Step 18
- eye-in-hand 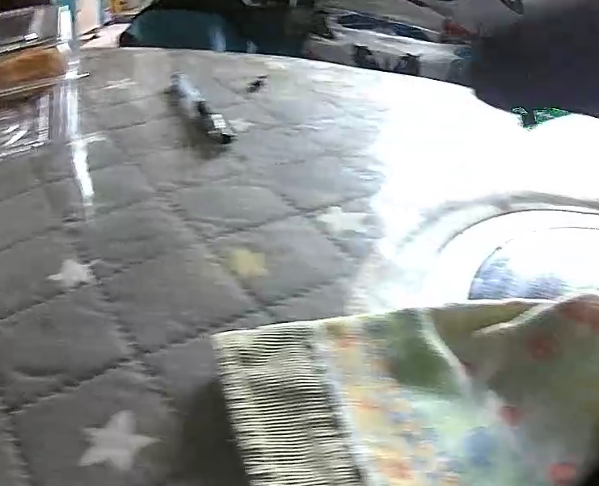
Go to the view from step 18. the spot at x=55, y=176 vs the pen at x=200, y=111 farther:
pen at x=200, y=111
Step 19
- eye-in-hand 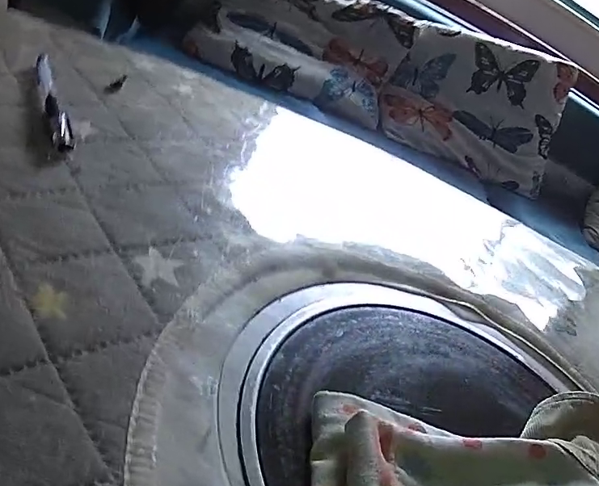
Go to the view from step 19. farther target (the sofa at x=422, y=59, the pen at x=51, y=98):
sofa
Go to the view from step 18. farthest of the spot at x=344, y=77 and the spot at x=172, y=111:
spot at x=344, y=77
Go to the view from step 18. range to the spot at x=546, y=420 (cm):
17
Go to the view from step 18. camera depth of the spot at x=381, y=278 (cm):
26
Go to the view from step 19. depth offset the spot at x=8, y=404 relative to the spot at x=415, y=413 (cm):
-9
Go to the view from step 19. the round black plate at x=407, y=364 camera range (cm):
30
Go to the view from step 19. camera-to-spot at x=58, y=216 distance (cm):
28
